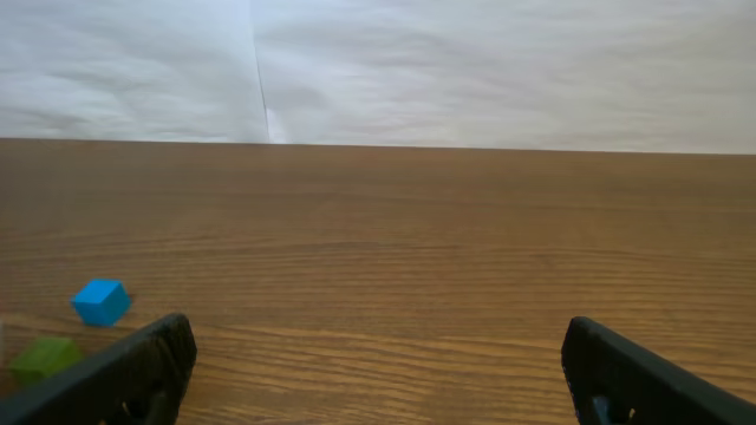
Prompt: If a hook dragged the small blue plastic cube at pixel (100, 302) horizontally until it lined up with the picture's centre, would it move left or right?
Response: Right

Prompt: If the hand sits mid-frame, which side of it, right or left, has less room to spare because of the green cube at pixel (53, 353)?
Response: Left

